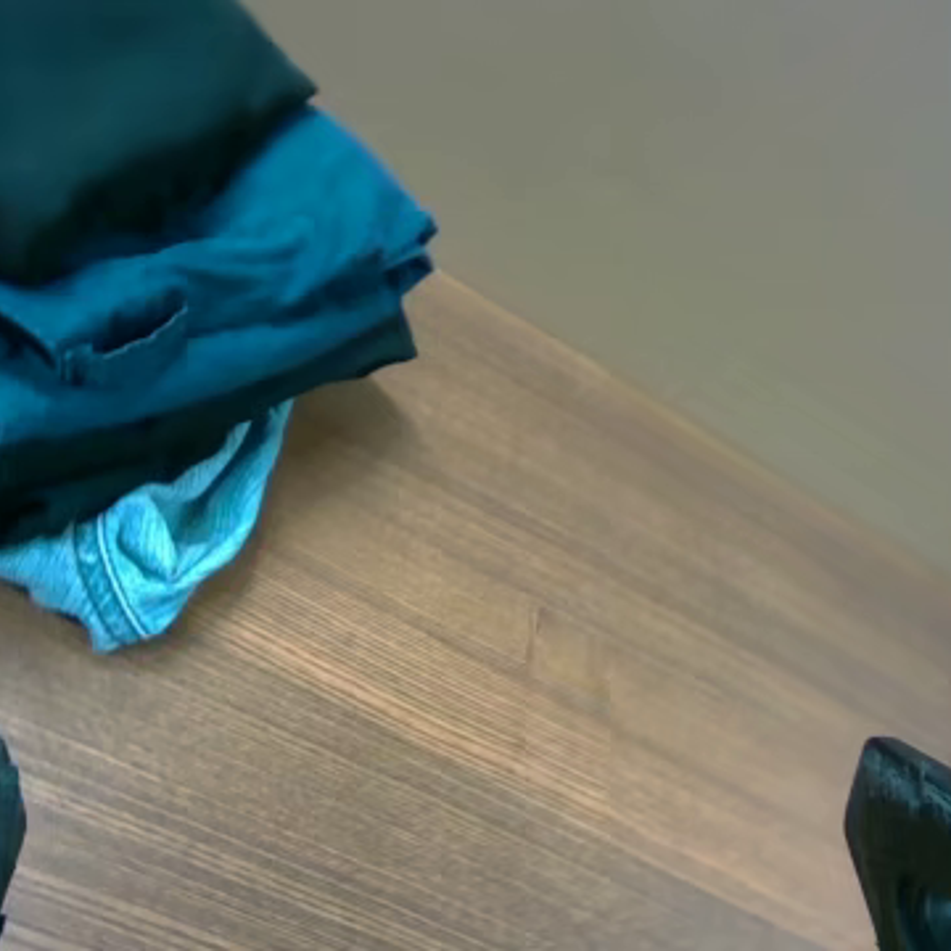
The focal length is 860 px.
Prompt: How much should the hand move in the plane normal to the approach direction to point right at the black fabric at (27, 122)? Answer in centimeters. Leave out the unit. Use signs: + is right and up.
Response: -11.2, 5.7

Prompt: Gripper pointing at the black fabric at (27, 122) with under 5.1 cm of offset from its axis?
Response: No

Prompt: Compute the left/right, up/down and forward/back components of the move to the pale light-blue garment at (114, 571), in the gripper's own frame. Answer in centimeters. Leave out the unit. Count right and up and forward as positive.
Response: -9.4, -6.1, 13.8

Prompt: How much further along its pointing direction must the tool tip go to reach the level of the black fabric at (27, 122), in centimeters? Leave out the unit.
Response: 17.9

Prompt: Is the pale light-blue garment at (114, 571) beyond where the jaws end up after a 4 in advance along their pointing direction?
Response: Yes

